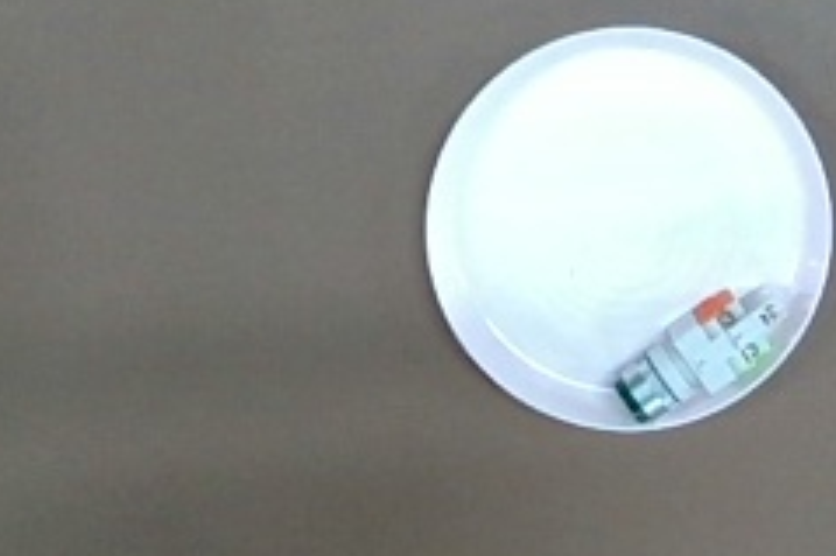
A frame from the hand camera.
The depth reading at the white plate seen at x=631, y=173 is 628 mm.
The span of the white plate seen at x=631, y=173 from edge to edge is 184 mm.
